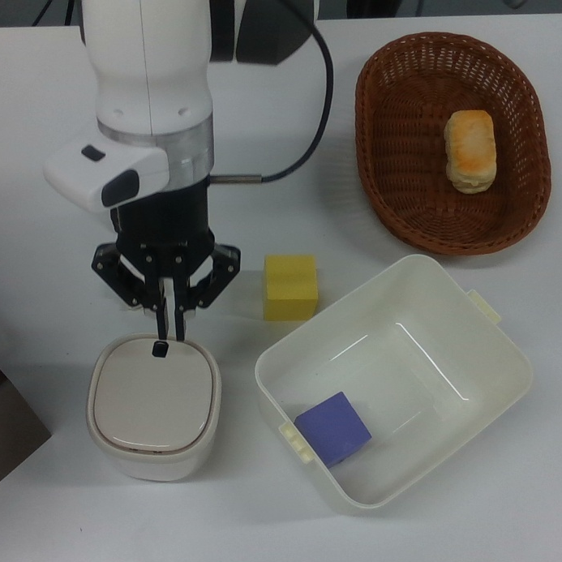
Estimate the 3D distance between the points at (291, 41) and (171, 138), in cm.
13.3
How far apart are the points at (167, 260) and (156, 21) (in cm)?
21.6
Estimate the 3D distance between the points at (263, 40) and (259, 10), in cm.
2.4
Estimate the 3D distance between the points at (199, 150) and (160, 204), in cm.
5.3
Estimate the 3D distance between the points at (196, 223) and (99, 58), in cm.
15.0
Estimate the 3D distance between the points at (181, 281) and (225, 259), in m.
0.042
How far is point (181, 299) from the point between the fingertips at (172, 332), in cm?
5.5
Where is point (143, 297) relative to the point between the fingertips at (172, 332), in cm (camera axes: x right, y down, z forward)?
-2.4, -3.4, -3.6
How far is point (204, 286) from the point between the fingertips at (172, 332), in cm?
6.3
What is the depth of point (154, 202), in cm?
55.3
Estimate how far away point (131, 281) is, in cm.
66.1
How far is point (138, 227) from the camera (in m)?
0.573
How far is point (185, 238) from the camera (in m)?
0.581
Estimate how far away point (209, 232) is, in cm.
62.0
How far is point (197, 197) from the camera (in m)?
0.568
